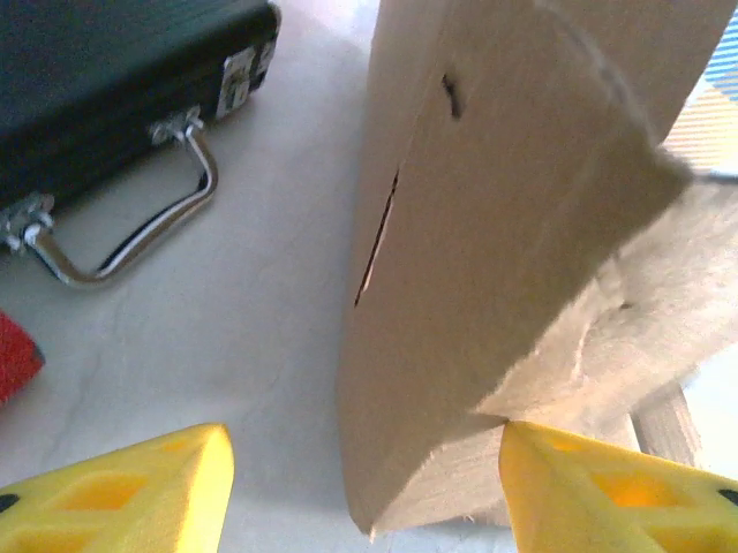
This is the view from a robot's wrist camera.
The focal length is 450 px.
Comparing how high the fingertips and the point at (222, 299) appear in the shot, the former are lower.
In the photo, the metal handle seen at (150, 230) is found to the left of the gripper.
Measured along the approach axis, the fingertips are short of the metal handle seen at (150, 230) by 0.140 m.
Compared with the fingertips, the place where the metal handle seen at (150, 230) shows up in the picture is higher.
